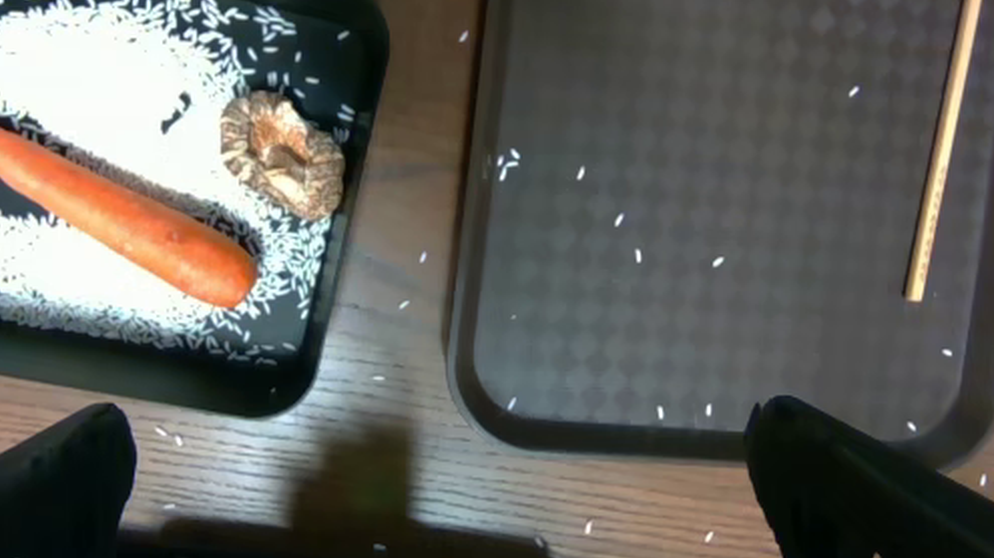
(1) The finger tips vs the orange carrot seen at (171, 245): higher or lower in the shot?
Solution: lower
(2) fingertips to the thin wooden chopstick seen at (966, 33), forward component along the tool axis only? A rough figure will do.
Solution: 27 cm
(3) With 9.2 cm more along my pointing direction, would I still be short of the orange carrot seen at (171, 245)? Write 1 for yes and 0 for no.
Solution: 1
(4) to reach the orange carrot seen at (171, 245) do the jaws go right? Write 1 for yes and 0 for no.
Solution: 0
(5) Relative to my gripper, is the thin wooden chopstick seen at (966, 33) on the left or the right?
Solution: right
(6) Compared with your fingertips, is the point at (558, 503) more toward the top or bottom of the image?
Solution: bottom
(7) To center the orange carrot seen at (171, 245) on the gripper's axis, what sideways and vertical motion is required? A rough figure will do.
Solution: left: 11 cm, down: 6 cm
